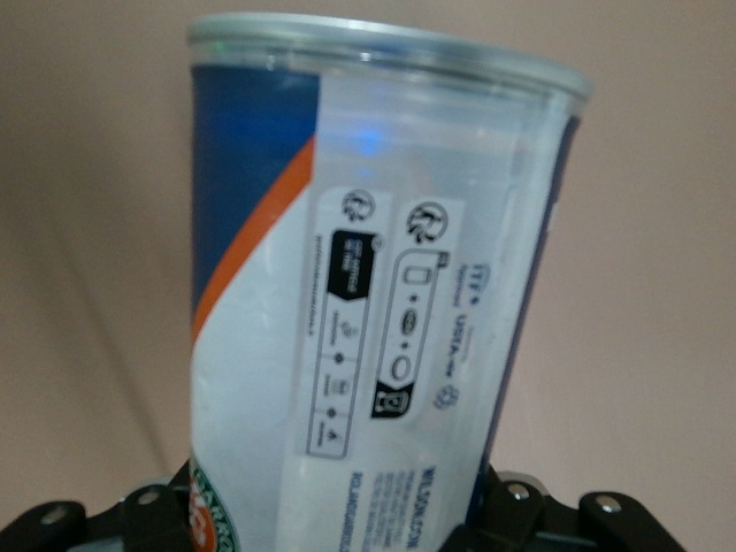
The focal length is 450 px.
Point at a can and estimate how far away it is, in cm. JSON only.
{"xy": [380, 161], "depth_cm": 7.1}
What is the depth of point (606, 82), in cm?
19.2
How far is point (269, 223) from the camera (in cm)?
7.5
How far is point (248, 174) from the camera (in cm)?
7.5
